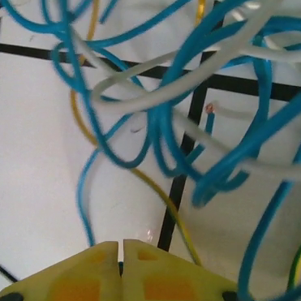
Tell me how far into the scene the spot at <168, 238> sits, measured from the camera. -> The spot at <168, 238> sits about 9.9 cm away.
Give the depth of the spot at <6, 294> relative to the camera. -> About 6.2 cm.
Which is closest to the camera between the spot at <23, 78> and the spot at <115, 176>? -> The spot at <115, 176>, by the look of it.
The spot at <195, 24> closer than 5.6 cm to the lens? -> No
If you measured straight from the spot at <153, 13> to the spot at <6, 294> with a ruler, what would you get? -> That's roughly 8.4 cm.
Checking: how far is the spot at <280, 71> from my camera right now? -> About 8.1 cm from the camera.
